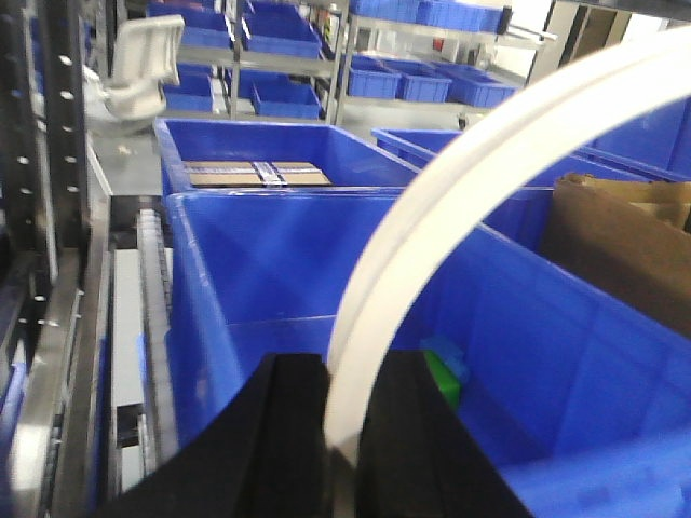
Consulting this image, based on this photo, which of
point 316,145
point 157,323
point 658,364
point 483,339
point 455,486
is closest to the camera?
point 455,486

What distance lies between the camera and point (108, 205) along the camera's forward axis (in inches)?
37.48

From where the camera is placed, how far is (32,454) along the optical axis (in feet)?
1.292

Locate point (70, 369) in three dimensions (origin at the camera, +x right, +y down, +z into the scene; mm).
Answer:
(-250, 128, 511)

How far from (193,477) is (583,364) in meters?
0.453

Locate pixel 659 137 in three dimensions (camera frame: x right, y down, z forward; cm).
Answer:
(68.9, -20.7, 113.9)

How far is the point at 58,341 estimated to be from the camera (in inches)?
20.86

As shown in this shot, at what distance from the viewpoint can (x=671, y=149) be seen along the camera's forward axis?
1096mm

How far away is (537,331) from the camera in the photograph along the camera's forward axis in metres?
0.497

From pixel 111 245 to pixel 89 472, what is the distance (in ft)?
1.568

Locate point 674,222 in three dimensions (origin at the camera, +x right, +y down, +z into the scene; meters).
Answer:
(0.523, -0.019, 0.826)

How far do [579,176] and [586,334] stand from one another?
0.366 metres

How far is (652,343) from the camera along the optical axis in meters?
0.398

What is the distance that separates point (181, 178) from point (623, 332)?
50.9 cm

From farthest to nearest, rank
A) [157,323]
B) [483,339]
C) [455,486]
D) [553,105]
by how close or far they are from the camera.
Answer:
[157,323]
[483,339]
[553,105]
[455,486]

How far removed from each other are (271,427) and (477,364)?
1.713 feet

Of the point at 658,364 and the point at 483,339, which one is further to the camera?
the point at 483,339

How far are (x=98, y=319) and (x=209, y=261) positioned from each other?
0.535 ft

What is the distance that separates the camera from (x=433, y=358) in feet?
1.903

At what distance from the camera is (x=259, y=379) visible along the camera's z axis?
0.095 meters

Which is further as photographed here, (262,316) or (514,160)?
(262,316)

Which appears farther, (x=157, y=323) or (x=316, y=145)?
(x=316, y=145)

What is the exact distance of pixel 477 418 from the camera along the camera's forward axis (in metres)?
0.517
